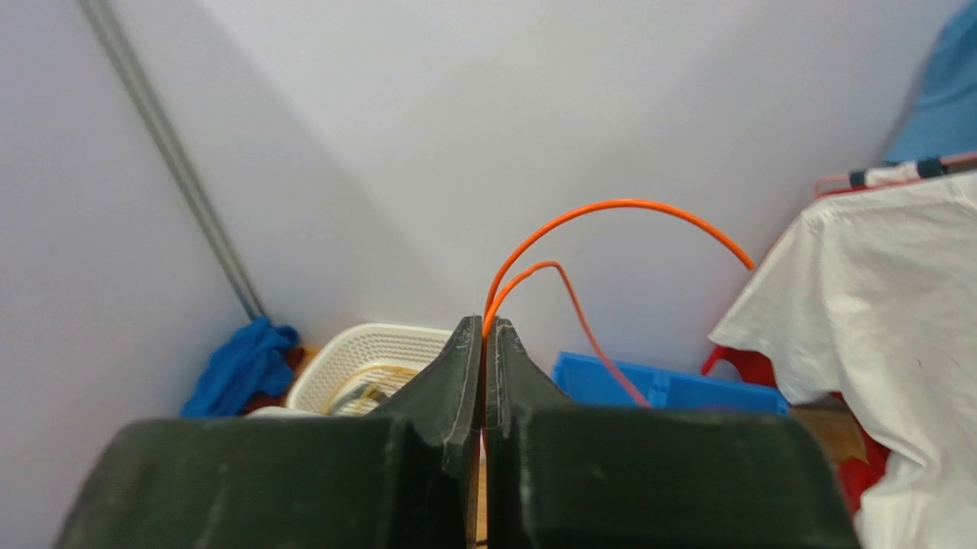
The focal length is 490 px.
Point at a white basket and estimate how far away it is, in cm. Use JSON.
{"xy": [375, 344], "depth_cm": 93.7}
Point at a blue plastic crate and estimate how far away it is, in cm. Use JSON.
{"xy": [673, 390], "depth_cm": 69.0}
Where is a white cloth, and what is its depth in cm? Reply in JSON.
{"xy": [856, 303], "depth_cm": 49.4}
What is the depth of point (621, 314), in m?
0.742
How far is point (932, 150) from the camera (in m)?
0.423
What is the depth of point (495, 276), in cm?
75.8
